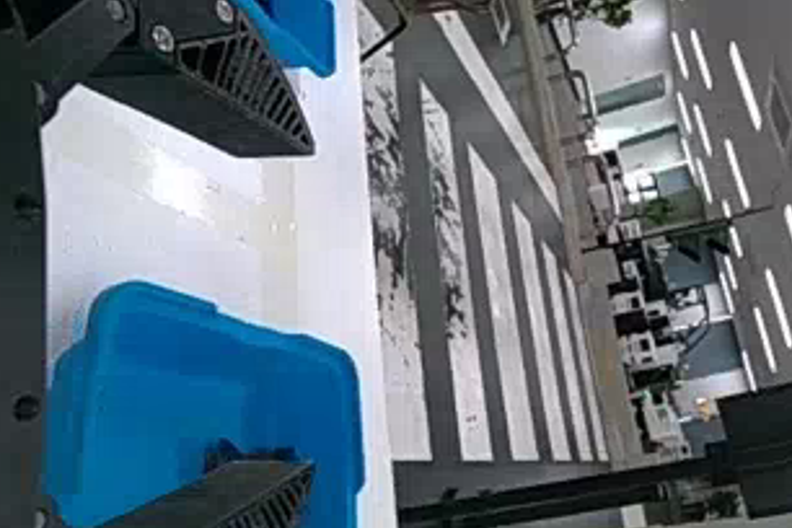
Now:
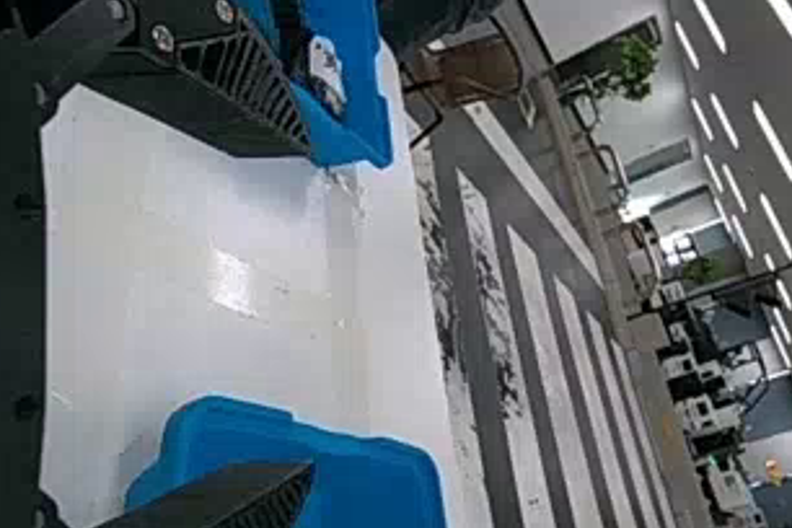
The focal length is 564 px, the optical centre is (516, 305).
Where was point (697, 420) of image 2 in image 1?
[638, 355]
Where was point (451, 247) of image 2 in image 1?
[408, 162]
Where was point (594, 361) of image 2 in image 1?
[544, 289]
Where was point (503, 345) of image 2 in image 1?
[453, 267]
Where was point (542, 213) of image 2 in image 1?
[506, 136]
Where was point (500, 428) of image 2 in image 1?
[444, 346]
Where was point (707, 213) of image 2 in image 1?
[673, 153]
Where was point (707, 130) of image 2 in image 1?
[683, 67]
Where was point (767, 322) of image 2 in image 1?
[717, 268]
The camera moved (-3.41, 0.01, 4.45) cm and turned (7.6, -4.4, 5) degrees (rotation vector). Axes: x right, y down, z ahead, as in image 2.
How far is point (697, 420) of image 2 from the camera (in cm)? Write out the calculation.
Match in image 1: (638, 355)
Lens distortion: small
With the camera's turn undone = (638, 355) rotated by (-7.6, 4.4, -5) degrees = (695, 420)
Parallax in x = 695 - 697 = -2 px, too small to triangulate
Depth ≈ 960.4 cm
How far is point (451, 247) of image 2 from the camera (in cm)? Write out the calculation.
Match in image 1: (408, 162)
Lens distortion: small
With the camera's turn undone = (408, 162) rotated by (-7.6, 4.4, -5) degrees = (446, 248)
Parallax in x = 446 - 451 = -5 px, too small to triangulate
Depth ≈ 299.0 cm
